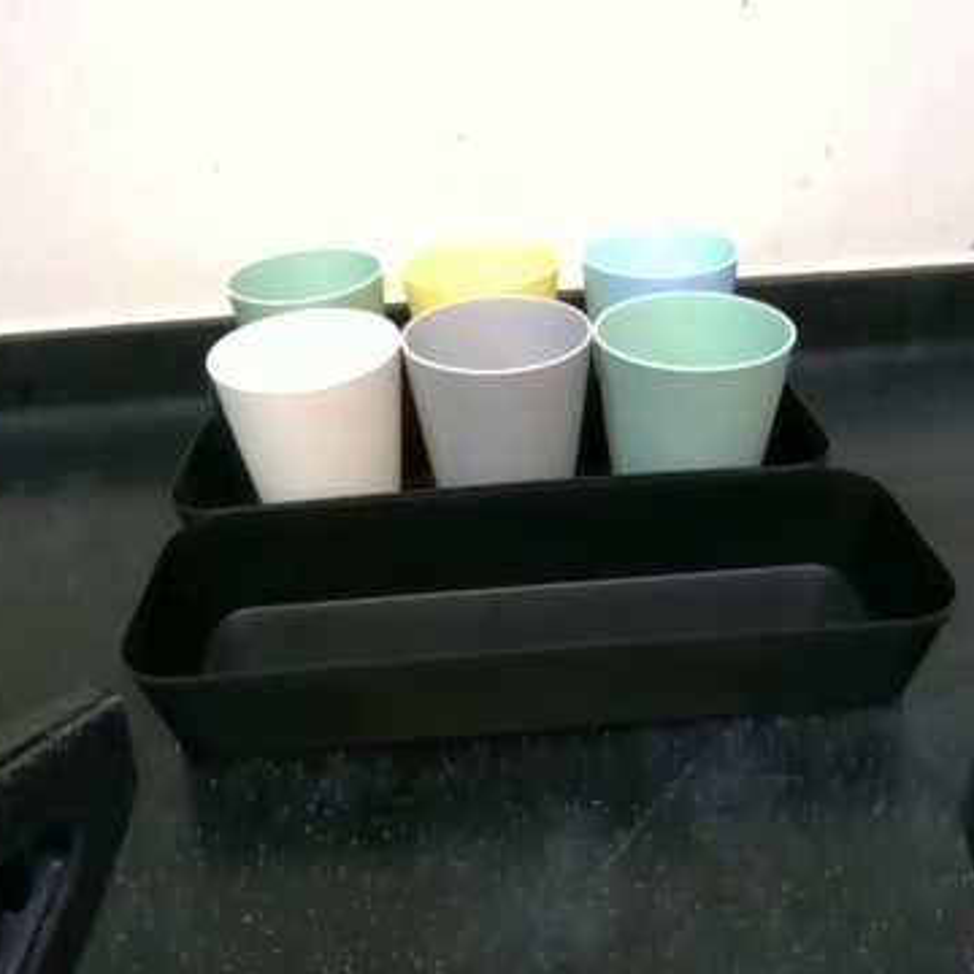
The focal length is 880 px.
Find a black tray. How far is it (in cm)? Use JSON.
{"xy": [615, 599], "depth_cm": 35.5}
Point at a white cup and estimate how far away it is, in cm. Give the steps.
Position in the image: (296, 396)
Opposite edges: (224, 412), (399, 396)
Apparent size = sqrt((399 - 224)^2 + (412 - 396)^2) = 176 px
True size: about 7.1 cm
Distance = focal length * true size / apparent size = 880 * 7.1 / 176 = 35.5 cm
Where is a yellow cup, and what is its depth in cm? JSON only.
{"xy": [488, 269], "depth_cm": 47.5}
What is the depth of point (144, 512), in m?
0.434
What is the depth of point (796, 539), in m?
0.361
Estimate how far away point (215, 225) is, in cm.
51.5
